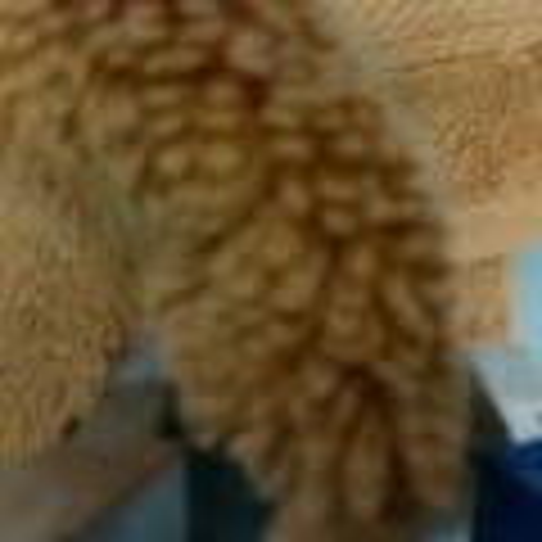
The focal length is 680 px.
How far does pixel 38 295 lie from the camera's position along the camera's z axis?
0.587 feet

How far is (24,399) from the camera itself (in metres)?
0.188

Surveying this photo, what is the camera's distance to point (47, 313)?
18.1 centimetres

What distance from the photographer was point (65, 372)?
0.187 metres

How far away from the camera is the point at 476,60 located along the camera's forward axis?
8.01 inches

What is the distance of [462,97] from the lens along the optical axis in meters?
0.205

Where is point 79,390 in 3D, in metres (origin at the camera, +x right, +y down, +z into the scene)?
(-0.059, 0.027, 0.190)

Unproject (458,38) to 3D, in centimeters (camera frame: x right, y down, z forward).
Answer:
(4.8, -7.4, 20.0)

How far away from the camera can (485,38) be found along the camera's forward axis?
20.2cm

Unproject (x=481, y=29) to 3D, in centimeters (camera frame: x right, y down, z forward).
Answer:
(5.5, -7.6, 20.1)

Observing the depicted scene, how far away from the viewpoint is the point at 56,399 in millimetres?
188

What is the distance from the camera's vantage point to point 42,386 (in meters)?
0.188
